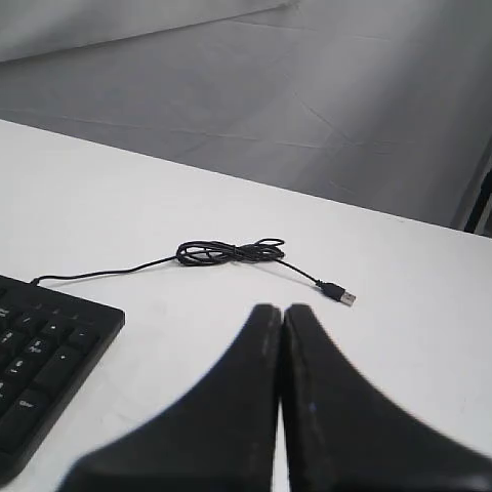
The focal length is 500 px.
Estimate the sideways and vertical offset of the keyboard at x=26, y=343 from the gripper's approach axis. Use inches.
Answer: 6.5 in left / 4.7 in down
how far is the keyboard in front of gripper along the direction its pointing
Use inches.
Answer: about 7.6 in
